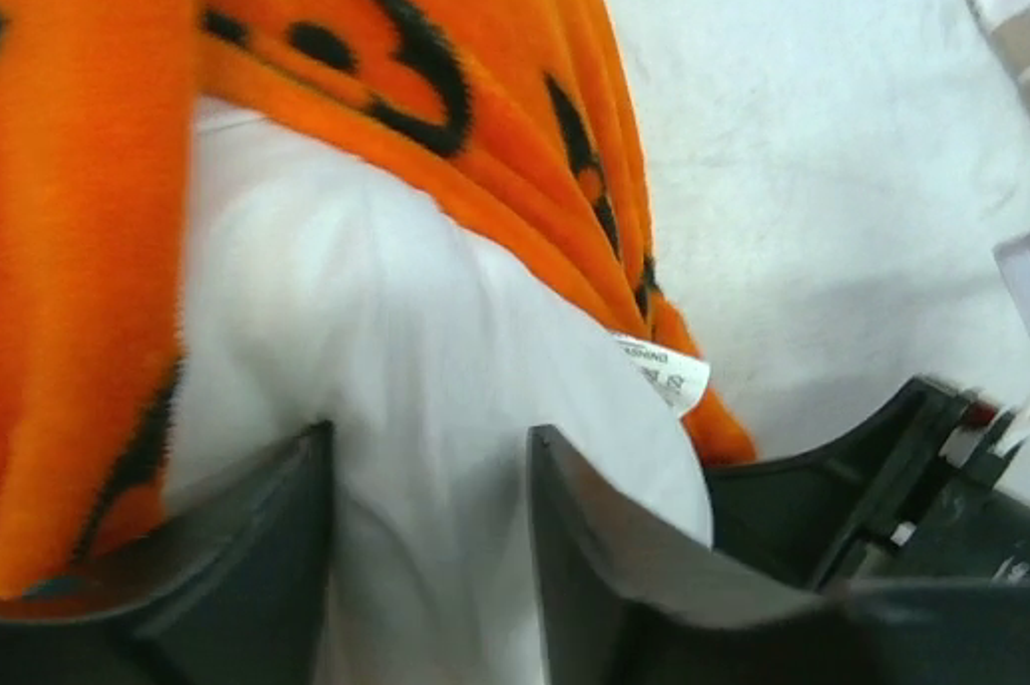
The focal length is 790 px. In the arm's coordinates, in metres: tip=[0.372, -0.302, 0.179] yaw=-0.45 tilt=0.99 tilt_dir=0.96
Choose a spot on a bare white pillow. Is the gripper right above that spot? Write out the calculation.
Bare white pillow: pixel (411, 363)
Going straight down, the gripper lands at: (437, 439)
Error right in the image ≈ -0.008 m
Error up in the image ≈ 0.014 m
Image right, in the arm's axes = (cos(yaw), sin(yaw)) = (cos(-0.45), sin(-0.45)) = (0.900, -0.435)
Image up, in the arm's axes = (-sin(yaw), cos(yaw)) = (0.435, 0.900)
Move = error right × image right + error up × image up = -0.008 × (0.900, -0.435) + 0.014 × (0.435, 0.900) = (-0.001, 0.016) m
New position = tip + move = (0.372, -0.302) + (-0.001, 0.016) = (0.371, -0.286) m
Length of the move = √((-0.001)² + 0.016²) = 0.016 m
Lined up (within 0.02 m)? 0.016 < 0.02, so yes
